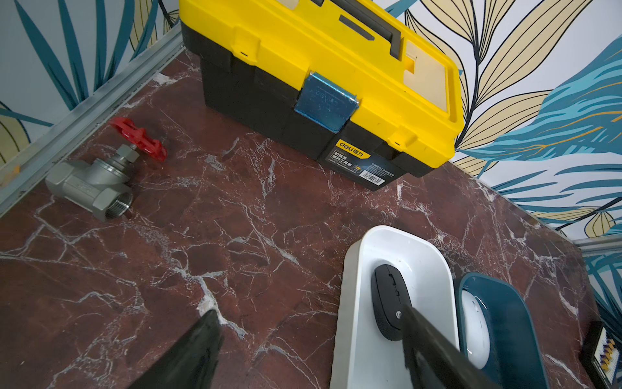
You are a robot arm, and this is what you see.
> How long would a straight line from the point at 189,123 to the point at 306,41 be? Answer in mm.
About 214 millimetres.
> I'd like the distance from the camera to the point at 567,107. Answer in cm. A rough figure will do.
About 41 centimetres.
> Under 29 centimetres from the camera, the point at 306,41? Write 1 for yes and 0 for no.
1
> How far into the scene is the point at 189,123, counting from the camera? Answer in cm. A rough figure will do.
About 33 centimetres.
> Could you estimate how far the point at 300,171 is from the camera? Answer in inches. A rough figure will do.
About 15 inches.
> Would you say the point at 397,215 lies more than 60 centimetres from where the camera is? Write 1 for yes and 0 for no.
0
